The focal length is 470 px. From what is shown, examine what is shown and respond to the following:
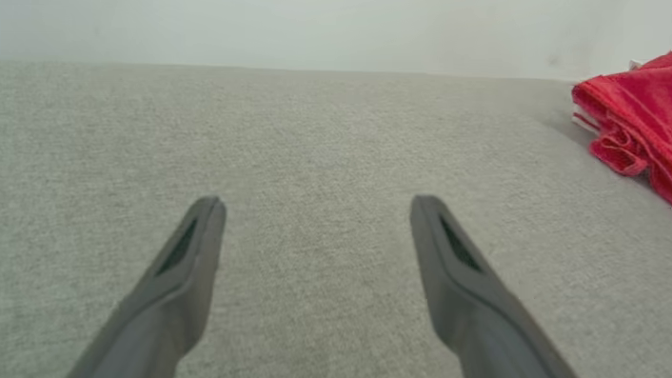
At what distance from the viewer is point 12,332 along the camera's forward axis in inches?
4.68

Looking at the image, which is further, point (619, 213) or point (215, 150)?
point (619, 213)

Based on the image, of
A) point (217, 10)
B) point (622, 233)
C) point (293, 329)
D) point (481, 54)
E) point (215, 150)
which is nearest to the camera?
point (293, 329)

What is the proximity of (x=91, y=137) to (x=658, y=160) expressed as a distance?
0.348m

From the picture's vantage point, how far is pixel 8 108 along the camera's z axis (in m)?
0.198

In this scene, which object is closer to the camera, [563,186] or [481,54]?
[563,186]

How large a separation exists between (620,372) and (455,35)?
0.669 m

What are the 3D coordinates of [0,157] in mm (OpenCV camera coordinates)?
(-128, -12, 168)

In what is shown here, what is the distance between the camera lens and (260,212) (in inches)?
7.25

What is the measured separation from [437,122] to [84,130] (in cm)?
21.7

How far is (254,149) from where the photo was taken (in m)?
0.222

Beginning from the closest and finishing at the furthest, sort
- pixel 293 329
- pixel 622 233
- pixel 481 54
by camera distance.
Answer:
pixel 293 329
pixel 622 233
pixel 481 54

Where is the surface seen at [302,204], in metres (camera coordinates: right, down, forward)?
(-0.015, 0.006, 0.196)

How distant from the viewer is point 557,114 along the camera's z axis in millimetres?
414

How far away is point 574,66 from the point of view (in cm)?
98.7

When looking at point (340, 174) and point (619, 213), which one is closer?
point (340, 174)

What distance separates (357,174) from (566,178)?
0.152 metres

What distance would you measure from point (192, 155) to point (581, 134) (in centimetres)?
31.9

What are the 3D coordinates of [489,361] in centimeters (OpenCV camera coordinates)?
(2.2, 2.4, 7.1)

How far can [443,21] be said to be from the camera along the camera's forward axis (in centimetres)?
72.9

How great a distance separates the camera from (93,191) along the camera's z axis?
0.167 meters

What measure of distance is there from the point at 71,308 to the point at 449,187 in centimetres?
18.0

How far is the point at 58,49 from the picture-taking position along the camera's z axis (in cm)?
47.0
